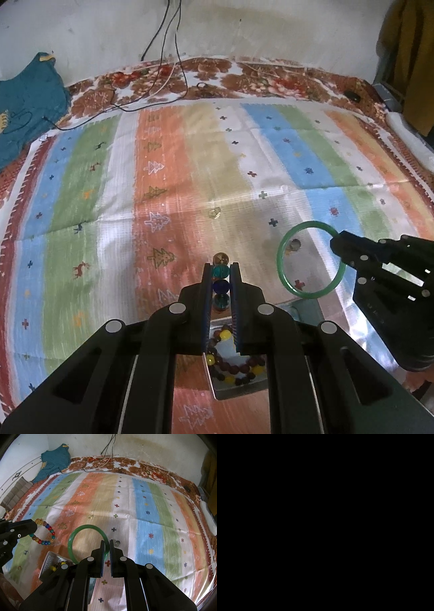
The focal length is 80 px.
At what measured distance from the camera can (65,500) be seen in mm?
361

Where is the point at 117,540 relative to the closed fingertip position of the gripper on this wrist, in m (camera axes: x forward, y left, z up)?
(0.132, -0.027, -0.019)

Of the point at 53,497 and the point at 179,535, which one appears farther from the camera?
the point at 53,497

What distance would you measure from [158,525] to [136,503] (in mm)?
140

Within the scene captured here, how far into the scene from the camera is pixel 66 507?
0.336 meters

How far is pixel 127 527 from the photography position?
289mm

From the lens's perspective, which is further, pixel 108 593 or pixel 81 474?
pixel 81 474

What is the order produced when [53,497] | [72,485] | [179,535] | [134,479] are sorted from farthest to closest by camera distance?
[134,479] → [72,485] → [53,497] → [179,535]

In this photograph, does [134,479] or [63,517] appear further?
[134,479]

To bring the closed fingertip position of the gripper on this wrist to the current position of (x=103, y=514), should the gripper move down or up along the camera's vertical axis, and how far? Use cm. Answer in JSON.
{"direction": "up", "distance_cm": 7.0}

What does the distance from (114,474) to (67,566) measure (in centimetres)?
63.0

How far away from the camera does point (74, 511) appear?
32.5cm

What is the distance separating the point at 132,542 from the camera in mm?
258

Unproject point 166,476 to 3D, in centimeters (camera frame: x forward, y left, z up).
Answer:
(57.2, -56.7, 45.1)

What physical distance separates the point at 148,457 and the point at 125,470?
371mm

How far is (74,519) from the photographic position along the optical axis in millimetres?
305

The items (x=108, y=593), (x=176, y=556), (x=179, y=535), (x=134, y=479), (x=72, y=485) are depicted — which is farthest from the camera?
(x=134, y=479)

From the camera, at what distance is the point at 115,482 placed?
0.464 m

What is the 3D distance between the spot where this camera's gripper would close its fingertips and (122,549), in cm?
13.1

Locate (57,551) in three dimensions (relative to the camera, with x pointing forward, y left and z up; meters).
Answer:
(0.225, 0.165, -0.095)

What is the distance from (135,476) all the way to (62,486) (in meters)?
0.537

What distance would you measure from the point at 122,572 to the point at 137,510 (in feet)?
1.035

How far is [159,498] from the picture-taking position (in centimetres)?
41.3

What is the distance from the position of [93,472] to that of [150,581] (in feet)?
2.194

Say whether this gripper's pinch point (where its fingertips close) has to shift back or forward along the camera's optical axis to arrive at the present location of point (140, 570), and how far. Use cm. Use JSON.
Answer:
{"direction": "back", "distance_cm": 6.4}

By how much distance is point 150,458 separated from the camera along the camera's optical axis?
60.3 centimetres

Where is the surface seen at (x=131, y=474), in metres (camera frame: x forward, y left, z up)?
(0.567, -0.183, 0.384)
